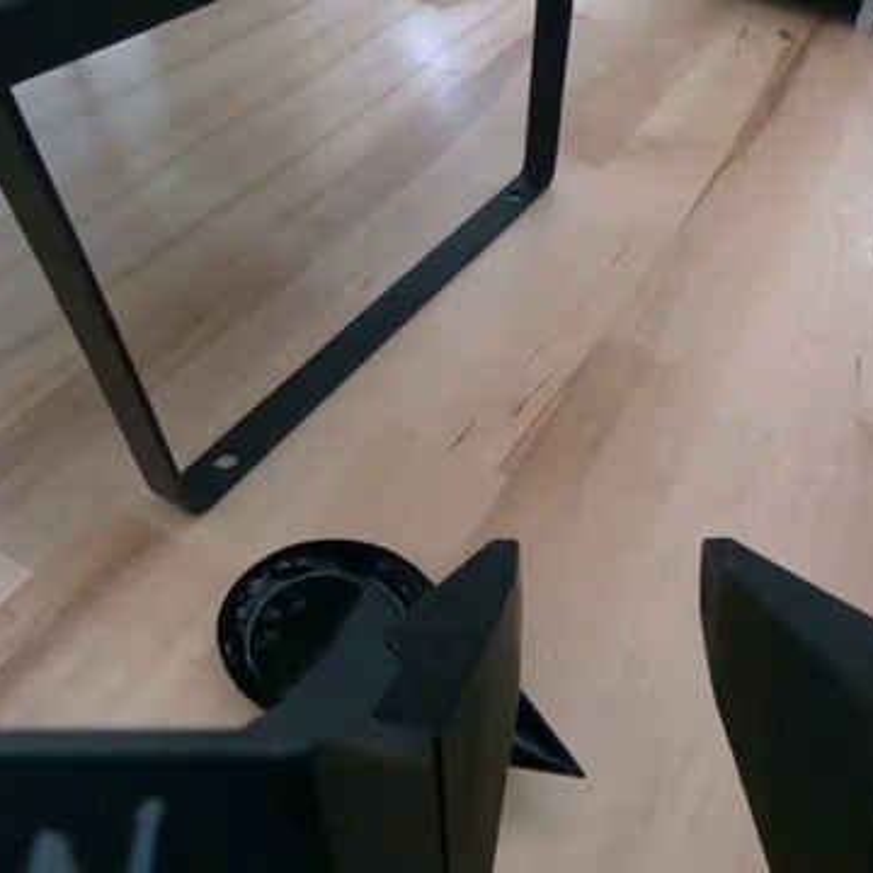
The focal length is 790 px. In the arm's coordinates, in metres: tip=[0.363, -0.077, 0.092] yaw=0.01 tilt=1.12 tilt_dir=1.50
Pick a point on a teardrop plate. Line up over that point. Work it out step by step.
Teardrop plate: pixel (301, 617)
Going straight down, the gripper lands at: (537, 785)
Offset right in the image ~ -0.059 m
Offset up in the image ~ 0.042 m
Image right, in the arm's axes = (cos(yaw), sin(yaw)) = (cos(0.01), sin(0.01)) = (1.000, 0.010)
Image up, in the arm's axes = (-sin(yaw), cos(yaw)) = (-0.010, 1.000)
Move = offset right * image right + offset up * image up = -0.059 * (1.000, 0.010) + 0.042 * (-0.010, 1.000) = (-0.059, 0.041) m
Goal = tip + move = (0.363, -0.077) + (-0.059, 0.041) = (0.304, -0.036) m
Distance to move = sqrt((-0.059)**2 + 0.041**2) = 0.072 m
Lined up before the move (within 0.02 m)? 0.072 >= 0.02, so no
